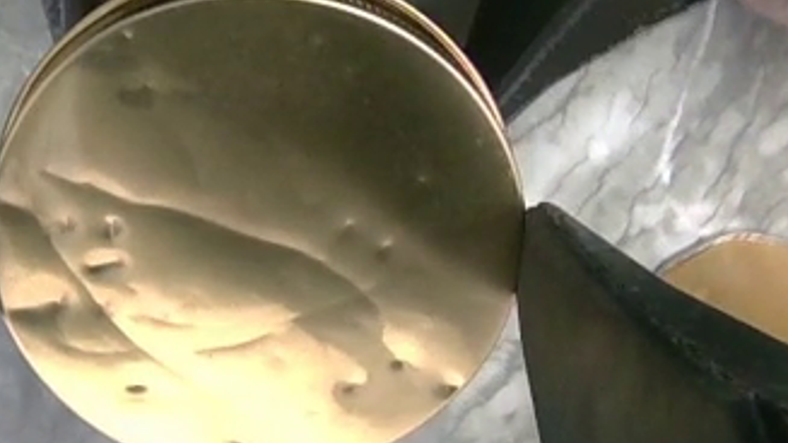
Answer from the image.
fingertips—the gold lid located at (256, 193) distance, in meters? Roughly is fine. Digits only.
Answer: 0.01
